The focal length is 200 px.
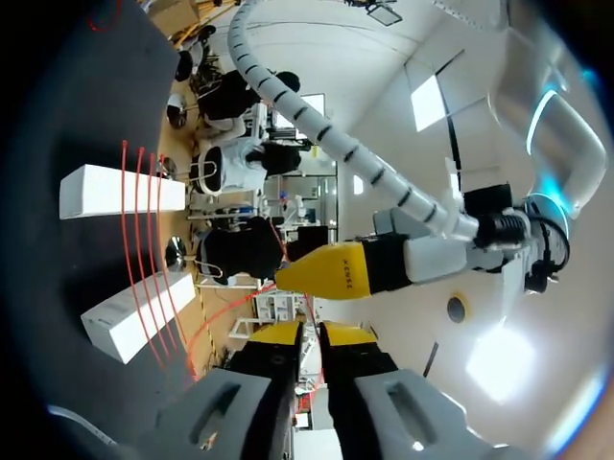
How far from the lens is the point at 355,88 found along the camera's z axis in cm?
284.6

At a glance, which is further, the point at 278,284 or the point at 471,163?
the point at 471,163

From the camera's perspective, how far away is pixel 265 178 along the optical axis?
1.38 meters

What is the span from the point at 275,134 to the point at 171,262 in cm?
213.6

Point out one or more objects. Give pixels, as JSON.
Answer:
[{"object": "thin red tape", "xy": [215, 320]}]

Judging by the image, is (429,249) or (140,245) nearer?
(429,249)

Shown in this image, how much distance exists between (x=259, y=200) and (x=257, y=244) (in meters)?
0.60

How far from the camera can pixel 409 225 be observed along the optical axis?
0.295ft

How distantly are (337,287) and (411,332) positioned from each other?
2940 mm

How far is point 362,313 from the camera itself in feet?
14.64

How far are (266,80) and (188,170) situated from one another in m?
2.21

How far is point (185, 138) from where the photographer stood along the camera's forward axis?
5.266ft

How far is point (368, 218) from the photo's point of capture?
422.0cm

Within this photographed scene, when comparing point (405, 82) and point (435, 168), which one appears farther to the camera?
point (405, 82)

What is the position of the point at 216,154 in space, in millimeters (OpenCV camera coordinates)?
(-641, -532, 1172)

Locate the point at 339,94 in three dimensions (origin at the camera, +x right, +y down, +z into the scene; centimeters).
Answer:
(50.1, -259.8, 308.4)

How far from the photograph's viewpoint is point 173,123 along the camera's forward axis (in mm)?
1316

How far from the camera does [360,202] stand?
473.0cm
